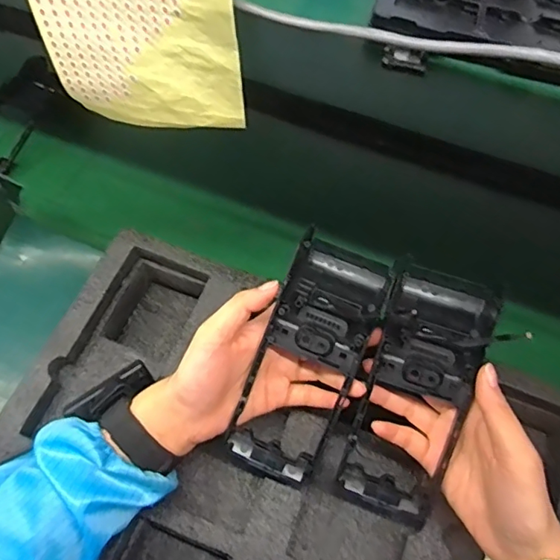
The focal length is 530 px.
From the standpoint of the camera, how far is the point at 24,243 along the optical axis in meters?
0.600

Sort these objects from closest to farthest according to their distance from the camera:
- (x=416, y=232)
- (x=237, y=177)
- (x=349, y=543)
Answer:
(x=349, y=543) → (x=416, y=232) → (x=237, y=177)

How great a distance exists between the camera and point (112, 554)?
1.262 ft

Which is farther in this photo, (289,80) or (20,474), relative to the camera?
(289,80)

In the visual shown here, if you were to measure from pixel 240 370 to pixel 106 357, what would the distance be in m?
0.156

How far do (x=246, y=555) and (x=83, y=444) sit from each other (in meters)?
0.145

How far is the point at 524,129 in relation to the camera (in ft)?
2.971

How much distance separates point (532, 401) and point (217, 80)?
1.197 ft

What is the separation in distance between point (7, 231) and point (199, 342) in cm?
35.6

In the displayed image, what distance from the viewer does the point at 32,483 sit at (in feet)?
1.181

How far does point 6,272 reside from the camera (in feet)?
1.897

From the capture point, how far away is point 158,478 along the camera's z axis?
363 millimetres

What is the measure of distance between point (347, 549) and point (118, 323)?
29.4 centimetres

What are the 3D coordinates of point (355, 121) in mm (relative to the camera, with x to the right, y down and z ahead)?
(104, -218, 722)

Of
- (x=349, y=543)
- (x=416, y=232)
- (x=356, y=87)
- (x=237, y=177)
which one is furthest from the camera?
(x=356, y=87)

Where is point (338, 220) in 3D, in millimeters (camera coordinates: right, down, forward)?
(81, -83, 726)

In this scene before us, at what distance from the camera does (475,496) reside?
364 mm

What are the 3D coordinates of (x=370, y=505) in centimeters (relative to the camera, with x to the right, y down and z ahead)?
(6.7, 16.8, 39.2)

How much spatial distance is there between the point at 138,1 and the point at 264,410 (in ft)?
0.949

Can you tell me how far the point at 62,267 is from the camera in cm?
59.7

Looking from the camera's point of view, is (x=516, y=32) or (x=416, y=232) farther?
(x=516, y=32)

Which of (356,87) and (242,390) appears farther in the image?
(356,87)

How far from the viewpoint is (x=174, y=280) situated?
540 mm
